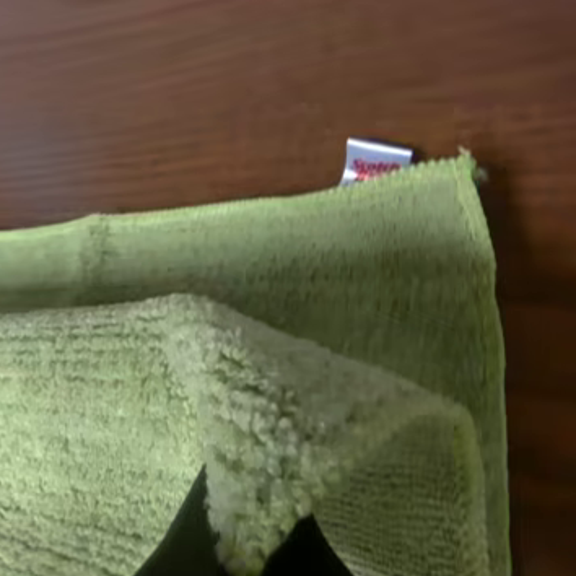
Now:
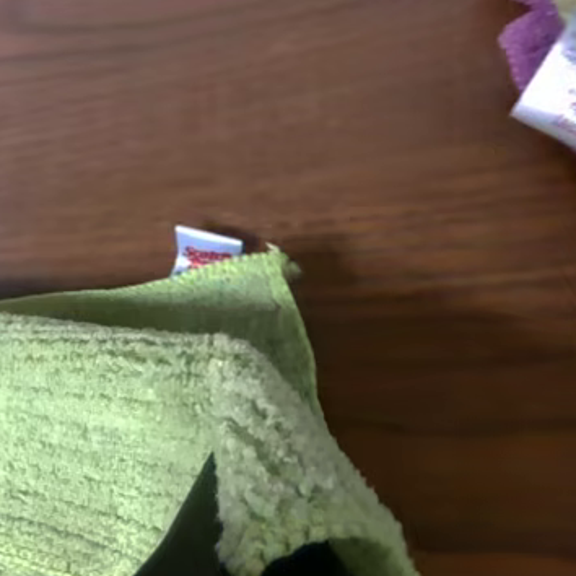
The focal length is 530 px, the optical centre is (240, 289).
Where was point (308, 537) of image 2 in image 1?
on the gripper
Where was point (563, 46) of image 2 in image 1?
out of view
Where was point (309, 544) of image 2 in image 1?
on the gripper
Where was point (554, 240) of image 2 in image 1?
out of view
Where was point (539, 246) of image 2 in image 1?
out of view
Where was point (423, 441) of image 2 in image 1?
out of view
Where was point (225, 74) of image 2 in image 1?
out of view
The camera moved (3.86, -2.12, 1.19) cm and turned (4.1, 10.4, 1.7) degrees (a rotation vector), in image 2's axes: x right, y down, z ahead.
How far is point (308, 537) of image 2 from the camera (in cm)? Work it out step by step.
In image 1: it moves with the camera, so can't triangulate
Depth by eye ≈ 6.1 cm
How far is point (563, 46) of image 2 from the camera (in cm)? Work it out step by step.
In image 1: out of view, so can't triangulate
Depth by eye ≈ 13.3 cm
